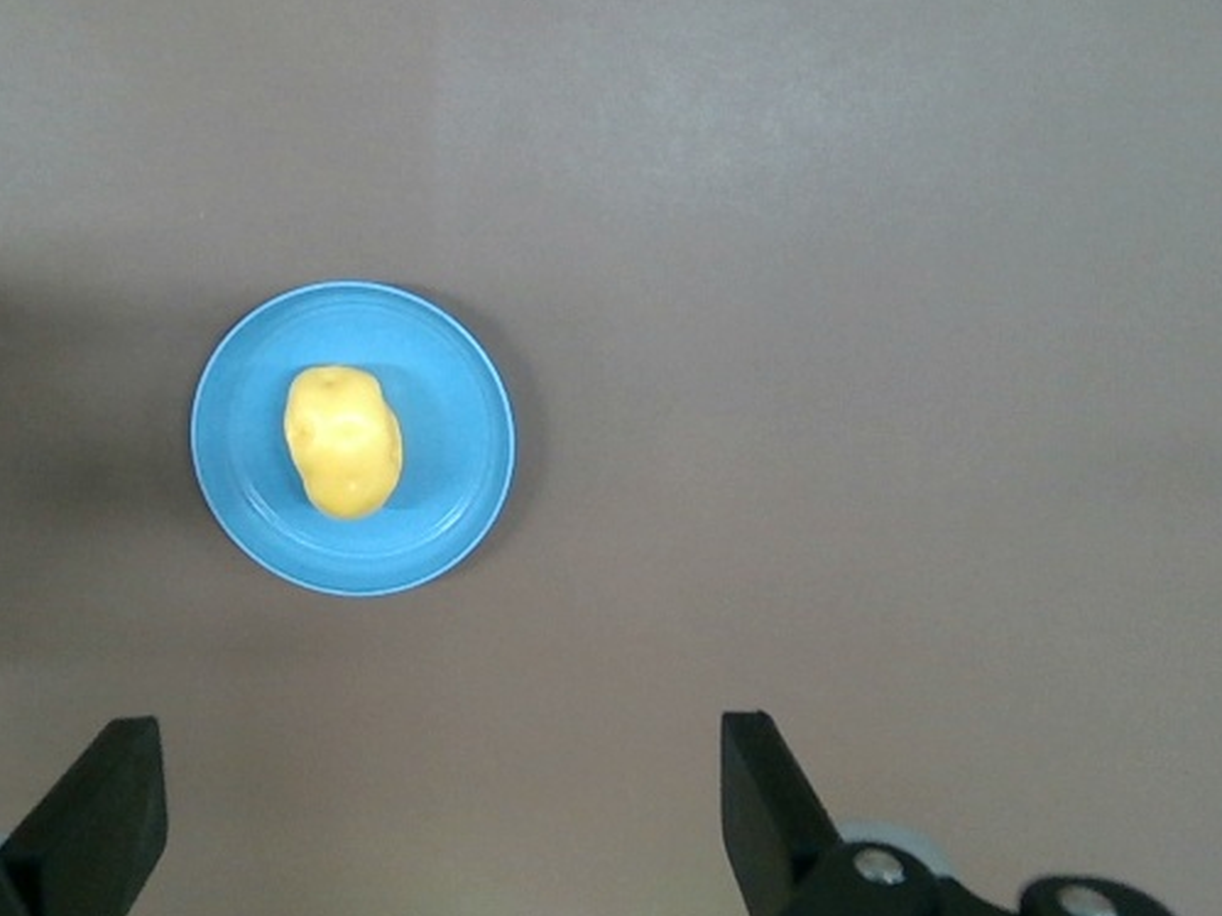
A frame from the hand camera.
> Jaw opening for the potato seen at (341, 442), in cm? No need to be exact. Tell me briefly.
The width of the potato seen at (341, 442) is 6 cm.
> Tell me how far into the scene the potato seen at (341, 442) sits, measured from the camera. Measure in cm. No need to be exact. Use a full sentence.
The potato seen at (341, 442) is at a depth of 54 cm.
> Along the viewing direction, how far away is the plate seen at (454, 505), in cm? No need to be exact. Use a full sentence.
The plate seen at (454, 505) appears at a camera distance of 60 cm.
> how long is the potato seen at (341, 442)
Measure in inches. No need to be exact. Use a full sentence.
The longest measurement of the potato seen at (341, 442) is around 4 in.
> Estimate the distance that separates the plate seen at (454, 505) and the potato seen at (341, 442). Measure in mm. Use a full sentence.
The 3D distance between the plate seen at (454, 505) and the potato seen at (341, 442) comes to 96 mm.
